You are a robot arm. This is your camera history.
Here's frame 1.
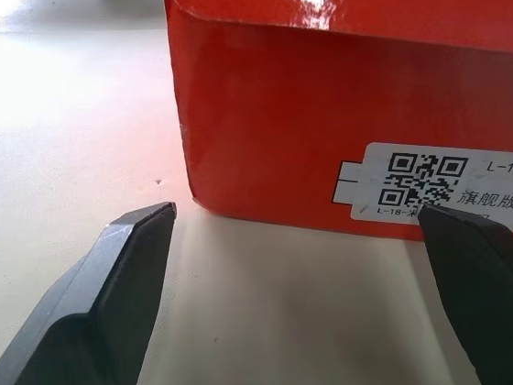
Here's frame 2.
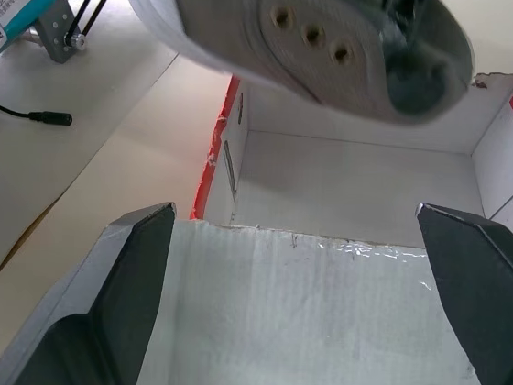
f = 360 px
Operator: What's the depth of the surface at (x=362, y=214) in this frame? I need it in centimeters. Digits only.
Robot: 27.0
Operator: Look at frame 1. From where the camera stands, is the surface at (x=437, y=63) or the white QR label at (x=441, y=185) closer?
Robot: surface at (x=437, y=63)
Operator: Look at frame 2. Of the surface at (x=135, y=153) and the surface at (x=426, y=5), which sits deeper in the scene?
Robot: surface at (x=135, y=153)
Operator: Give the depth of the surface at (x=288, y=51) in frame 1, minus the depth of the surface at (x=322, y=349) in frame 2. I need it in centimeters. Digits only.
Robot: -4.4
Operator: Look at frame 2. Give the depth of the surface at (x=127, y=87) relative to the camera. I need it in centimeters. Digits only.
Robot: 35.1
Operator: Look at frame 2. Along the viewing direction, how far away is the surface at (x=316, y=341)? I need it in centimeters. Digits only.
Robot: 12.2
